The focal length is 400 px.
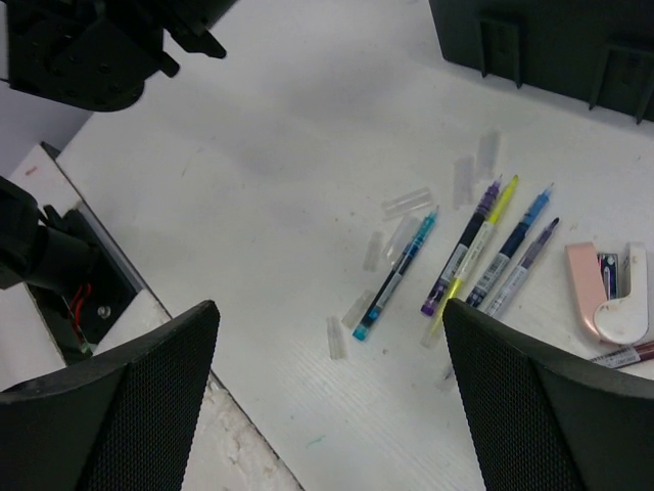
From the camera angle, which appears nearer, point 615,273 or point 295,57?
point 615,273

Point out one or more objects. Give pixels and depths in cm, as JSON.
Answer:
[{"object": "pens", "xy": [462, 249], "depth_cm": 30.0}, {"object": "tabletop", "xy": [286, 154], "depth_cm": 41.4}, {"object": "stapler", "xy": [606, 297], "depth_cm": 23.5}]

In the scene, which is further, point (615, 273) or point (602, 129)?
point (602, 129)

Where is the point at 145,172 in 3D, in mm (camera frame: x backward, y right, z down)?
(-501, -238, -100)

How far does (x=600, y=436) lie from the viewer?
0.203 ft

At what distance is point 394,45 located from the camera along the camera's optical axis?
406 mm

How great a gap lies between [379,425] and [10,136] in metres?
0.667

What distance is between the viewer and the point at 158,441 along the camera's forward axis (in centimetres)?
9.8

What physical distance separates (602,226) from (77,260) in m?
0.494

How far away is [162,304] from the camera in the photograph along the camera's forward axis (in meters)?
0.411

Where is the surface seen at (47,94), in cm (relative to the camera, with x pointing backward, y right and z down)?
(-22.0, -16.0, -8.7)

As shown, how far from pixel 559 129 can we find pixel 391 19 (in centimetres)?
21.9

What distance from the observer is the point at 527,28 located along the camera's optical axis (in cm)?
28.0

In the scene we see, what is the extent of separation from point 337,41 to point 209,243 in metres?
0.262

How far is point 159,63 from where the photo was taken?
0.215 meters

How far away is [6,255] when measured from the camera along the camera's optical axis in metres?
0.366

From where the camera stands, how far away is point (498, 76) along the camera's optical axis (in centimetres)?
34.4

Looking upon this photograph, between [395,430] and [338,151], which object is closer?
[395,430]
